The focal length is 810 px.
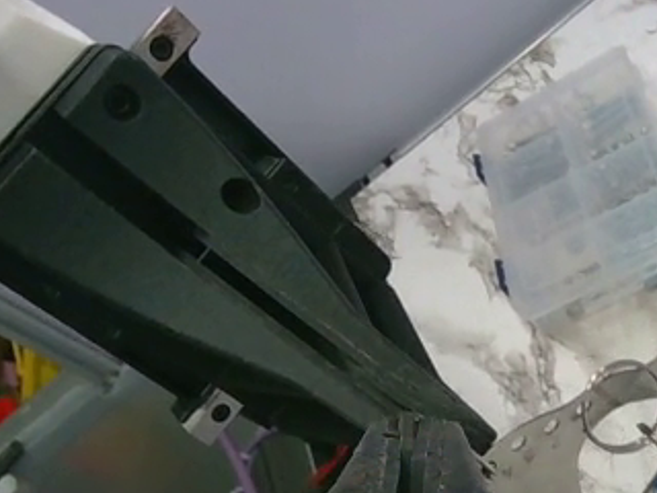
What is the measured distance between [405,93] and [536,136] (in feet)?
0.756

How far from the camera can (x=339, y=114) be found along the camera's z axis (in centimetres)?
82.2

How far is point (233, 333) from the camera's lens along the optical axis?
0.616 feet

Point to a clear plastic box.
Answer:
(586, 202)

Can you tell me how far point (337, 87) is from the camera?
80.5cm

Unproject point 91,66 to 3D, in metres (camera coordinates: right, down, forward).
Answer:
(-0.052, -0.040, 0.197)

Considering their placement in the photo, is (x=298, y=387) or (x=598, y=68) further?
(x=598, y=68)

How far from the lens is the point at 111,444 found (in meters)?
0.840

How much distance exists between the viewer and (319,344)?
7.42 inches

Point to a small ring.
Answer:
(627, 409)

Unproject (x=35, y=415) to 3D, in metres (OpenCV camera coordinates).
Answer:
(-0.333, 0.197, 0.971)

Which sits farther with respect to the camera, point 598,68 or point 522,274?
point 598,68

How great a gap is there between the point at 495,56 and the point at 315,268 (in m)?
0.684

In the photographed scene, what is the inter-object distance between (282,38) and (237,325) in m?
0.614

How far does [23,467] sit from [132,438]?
0.617 feet

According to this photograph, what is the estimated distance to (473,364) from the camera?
58.8 cm

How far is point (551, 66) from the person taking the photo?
72.3 centimetres

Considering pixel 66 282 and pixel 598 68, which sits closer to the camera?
pixel 66 282

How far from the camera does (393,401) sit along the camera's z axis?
179 millimetres
